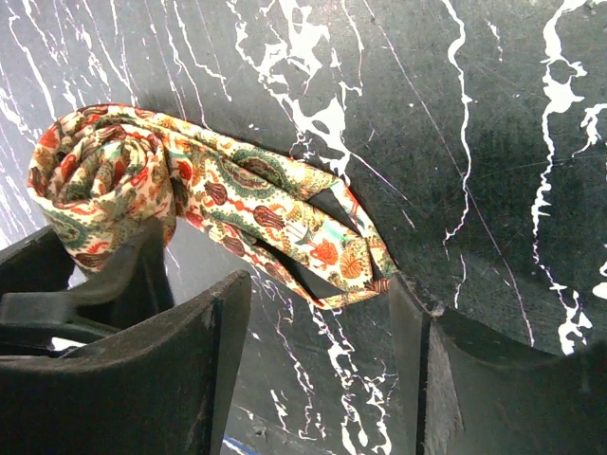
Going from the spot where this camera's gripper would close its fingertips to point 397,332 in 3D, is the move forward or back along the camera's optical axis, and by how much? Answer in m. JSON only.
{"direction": "back", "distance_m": 0.022}

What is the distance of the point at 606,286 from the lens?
0.433 ft

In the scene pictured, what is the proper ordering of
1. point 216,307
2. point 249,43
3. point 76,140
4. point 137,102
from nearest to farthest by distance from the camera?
point 216,307 < point 249,43 < point 76,140 < point 137,102

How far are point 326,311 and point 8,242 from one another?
0.570 m

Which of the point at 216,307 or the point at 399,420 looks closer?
the point at 216,307

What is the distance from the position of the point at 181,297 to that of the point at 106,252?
12.4cm

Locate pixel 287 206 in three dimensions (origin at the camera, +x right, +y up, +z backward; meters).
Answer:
(-0.007, 0.010, -0.199)

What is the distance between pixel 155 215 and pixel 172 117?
5.7 centimetres

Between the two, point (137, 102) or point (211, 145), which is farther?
point (137, 102)

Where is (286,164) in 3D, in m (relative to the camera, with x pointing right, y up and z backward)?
(-0.007, 0.029, -0.194)

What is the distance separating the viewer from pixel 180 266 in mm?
319

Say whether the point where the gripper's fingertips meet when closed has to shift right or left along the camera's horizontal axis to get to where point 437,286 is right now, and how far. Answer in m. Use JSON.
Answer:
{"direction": "right", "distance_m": 0.054}

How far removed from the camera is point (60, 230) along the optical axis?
217mm

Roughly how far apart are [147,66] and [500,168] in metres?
0.198

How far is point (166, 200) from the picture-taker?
9.55 inches

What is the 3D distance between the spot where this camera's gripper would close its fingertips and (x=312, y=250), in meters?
0.054

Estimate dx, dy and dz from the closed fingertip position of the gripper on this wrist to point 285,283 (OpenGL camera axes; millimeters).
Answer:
(-15, -13, -85)

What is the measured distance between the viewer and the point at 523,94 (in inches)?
4.90

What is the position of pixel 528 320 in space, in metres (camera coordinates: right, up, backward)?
(0.090, -0.037, -0.156)

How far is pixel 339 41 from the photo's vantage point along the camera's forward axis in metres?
0.158

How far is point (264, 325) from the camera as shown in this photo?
28.1cm

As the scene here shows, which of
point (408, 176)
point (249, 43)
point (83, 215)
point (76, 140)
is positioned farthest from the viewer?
point (76, 140)

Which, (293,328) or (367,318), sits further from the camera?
(293,328)

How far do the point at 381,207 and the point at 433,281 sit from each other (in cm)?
4.0

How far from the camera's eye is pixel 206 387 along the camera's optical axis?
10.1 centimetres

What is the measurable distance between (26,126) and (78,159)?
207mm

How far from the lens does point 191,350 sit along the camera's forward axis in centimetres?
9.2
